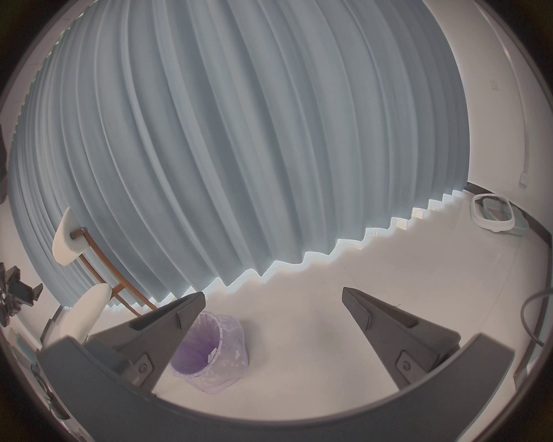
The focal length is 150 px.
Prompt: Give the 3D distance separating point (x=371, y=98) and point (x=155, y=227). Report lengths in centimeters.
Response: About 115.1 centimeters

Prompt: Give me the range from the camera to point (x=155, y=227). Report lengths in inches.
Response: About 23.5 inches

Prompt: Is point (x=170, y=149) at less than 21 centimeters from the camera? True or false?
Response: False

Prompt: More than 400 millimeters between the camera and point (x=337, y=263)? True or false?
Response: True

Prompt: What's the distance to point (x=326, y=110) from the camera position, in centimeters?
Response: About 49.8 centimeters

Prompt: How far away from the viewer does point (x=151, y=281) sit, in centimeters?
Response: About 76.2 centimeters

